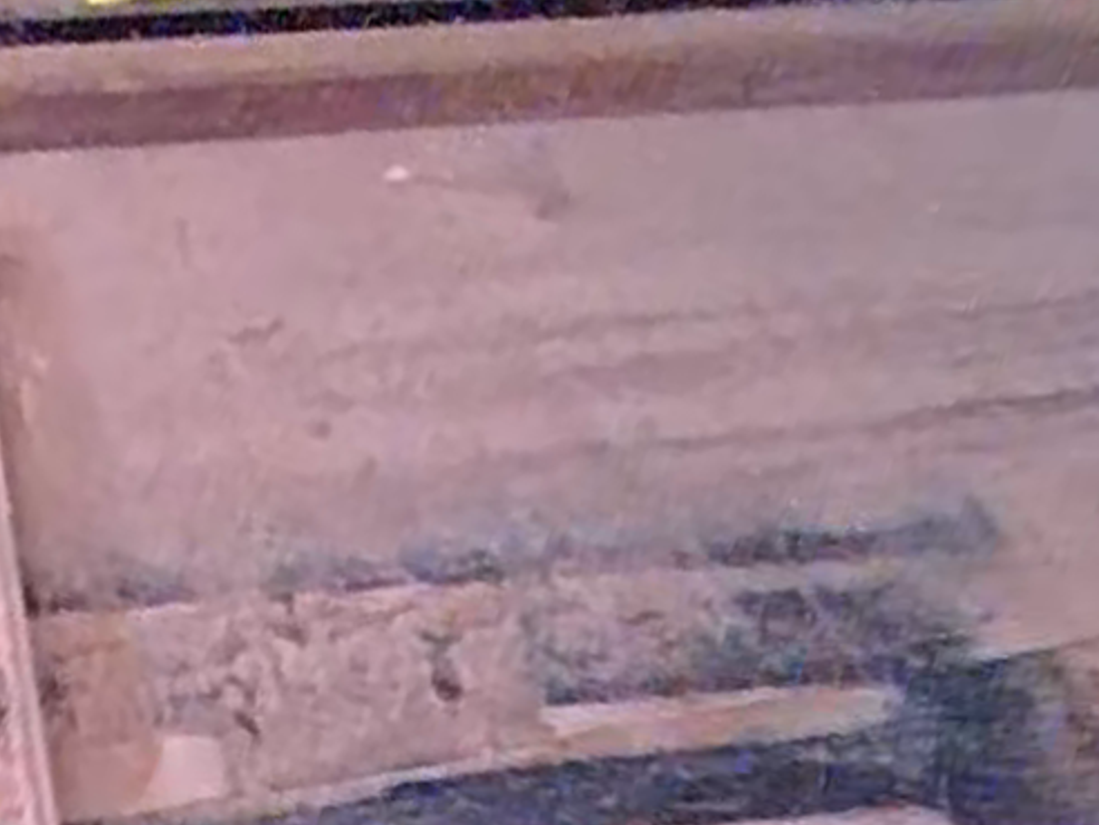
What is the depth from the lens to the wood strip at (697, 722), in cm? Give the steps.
Edges: (550, 734), (889, 702)
Actual size across the view: about 14.0 cm
Size in pixels = sqrt((889 - 550)^2 + (734 - 702)^2) = 341 px
Focal length: about 1740 px
Depth = focal length * actual size / size in pixels = 1740 * 14.0 / 341 = 71.4 cm
